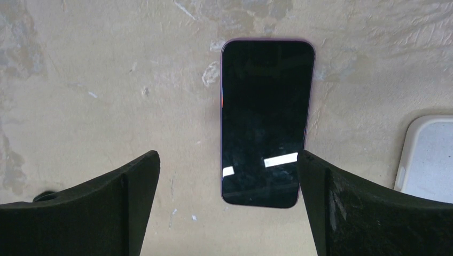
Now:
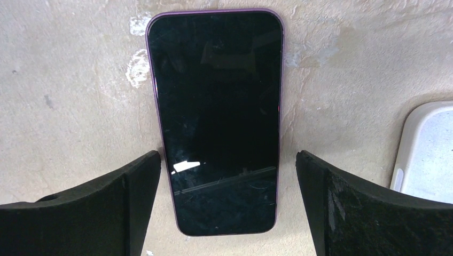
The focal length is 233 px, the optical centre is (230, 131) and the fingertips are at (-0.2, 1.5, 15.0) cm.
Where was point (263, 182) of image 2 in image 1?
[290, 165]
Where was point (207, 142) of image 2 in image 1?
[252, 129]
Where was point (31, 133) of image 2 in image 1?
[130, 112]
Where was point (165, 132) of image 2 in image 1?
[223, 119]
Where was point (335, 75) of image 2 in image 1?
[352, 89]
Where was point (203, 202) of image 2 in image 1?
[243, 176]
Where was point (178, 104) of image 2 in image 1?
[236, 100]
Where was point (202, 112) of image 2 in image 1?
[251, 107]
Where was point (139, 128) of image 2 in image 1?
[204, 116]
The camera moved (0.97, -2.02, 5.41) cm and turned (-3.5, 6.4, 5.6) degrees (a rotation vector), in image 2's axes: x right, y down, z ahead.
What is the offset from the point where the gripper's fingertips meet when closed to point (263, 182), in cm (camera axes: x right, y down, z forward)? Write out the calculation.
Same point in image 1: (290, 165)
Lens distortion: small
With the camera's turn undone = (290, 165) rotated by (3.5, -6.4, -5.6) degrees = (265, 145)
Parallax in y = 145 - 182 = -37 px
Pixels from centre = 145 - 131 = 14 px
Depth = (focal length × move down - pixels from centre × move ahead) / parallax = (233 × (-2.02) - 14 × 5.41) / (-37) = (-470.66 - 75.74) / (-37) = -546.4 / (-37) = 14.8 cm
Right of the camera = (x - centre x) × depth / focal length = (263 - 230) × 14.8 / 233 = 2.1 cm
Down from the camera = (y - centre y) × depth / focal length = (182 - 131) × 14.8 / 233 = 3.2 cm
From the fingertips = (right, down, depth) - fingertips = (2.1, 3.2, 14.8) - (-0.2, 1.5, 15.0) = (2.3, 1.7, -0.2) cm
Would the fingertips close on that exact spot? maybe
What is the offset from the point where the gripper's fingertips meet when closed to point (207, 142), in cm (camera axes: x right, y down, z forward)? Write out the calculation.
Same point in image 1: (252, 129)
Lens distortion: small
With the camera's turn undone = (252, 129) rotated by (3.5, -6.4, -5.6) degrees = (225, 114)
Parallax in y = 114 - 142 = -28 px
Pixels from centre = 114 - 131 = -17 px
Depth = (focal length × move down - pixels from centre × move ahead) / parallax = (233 × (-2.02) - (-17) × 5.41) / (-28) = (-470.66 - (-91.97)) / (-28) = -378.69 / (-28) = 13.5 cm
Right of the camera = (x - centre x) × depth / focal length = (207 - 230) × 13.5 / 233 = -1.3 cm
Down from the camera = (y - centre y) × depth / focal length = (142 - 131) × 13.5 / 233 = 0.6 cm
From the fingertips = (right, down, depth) - fingertips = (-1.3, 0.6, 13.5) - (-0.2, 1.5, 15.0) = (-1.1, -0.9, -1.5) cm
Would the fingertips close on that exact spot? maybe
